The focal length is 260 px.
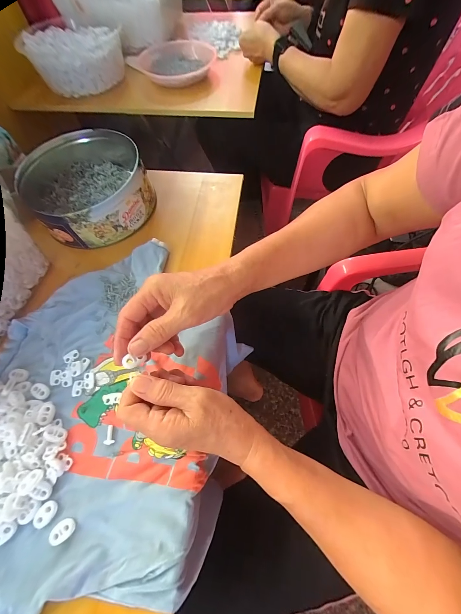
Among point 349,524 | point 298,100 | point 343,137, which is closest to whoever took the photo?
point 349,524

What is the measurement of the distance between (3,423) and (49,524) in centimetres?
11.1

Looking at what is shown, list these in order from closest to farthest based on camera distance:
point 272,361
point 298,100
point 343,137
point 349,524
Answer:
point 349,524 < point 272,361 < point 343,137 < point 298,100

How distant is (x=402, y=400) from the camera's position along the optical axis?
0.232 metres

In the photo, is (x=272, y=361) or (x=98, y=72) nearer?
(x=272, y=361)

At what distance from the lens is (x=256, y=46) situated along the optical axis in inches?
24.96

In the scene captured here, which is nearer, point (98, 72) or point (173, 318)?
point (173, 318)

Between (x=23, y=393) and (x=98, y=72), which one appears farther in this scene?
(x=98, y=72)

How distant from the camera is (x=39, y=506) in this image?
25.6 cm

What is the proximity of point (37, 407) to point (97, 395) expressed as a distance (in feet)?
0.206

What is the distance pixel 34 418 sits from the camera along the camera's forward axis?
287mm

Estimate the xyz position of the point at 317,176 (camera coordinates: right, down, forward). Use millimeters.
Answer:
(229, -345, 688)

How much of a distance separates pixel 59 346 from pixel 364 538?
37.7 centimetres

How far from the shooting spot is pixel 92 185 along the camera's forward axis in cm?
45.8

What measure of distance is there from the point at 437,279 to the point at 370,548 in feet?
0.717

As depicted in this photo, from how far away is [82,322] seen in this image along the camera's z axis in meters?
0.351

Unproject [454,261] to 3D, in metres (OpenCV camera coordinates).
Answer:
(0.158, -0.032, 0.184)

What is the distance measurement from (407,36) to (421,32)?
0.094ft

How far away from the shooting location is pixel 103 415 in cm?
29.5

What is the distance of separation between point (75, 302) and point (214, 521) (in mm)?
332

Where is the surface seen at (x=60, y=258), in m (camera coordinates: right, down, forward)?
(-0.277, -0.078, 0.424)

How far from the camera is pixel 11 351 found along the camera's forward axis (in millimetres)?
335

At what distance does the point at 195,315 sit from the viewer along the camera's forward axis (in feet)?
0.804
